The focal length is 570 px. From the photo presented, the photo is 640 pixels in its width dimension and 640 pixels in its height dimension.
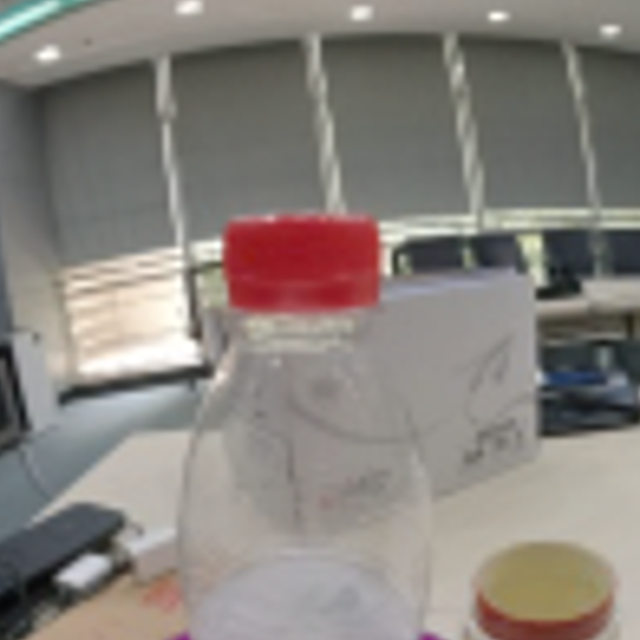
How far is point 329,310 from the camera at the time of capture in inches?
3.74

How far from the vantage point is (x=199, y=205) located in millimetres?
5191

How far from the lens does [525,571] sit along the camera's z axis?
0.27m

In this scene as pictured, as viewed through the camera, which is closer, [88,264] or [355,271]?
[355,271]

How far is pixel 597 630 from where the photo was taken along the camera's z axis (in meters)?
0.23

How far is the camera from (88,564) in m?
0.46

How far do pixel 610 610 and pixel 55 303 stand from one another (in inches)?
211.45

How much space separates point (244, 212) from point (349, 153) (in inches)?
44.09

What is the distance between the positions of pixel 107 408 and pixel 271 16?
358.5cm

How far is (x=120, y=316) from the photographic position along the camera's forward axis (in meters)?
5.21

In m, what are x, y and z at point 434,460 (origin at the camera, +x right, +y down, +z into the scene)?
(0.116, 0.140, 0.558)

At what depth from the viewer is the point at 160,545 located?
0.48m

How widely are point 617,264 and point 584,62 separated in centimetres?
223.3

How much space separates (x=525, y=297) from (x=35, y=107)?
5547mm

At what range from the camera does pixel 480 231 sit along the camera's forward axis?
5.38m

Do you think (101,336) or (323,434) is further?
(101,336)

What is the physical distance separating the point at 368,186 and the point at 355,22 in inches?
62.38

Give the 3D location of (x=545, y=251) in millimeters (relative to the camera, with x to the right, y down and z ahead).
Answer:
(2126, -705, 5119)

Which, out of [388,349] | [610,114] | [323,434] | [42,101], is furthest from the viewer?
[610,114]

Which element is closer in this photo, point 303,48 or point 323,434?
point 323,434

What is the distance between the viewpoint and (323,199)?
526.9 cm

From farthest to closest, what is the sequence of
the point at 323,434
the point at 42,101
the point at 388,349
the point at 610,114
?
the point at 610,114, the point at 42,101, the point at 388,349, the point at 323,434

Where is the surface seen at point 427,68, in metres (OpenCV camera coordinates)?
(1.043, -2.501, 5.154)
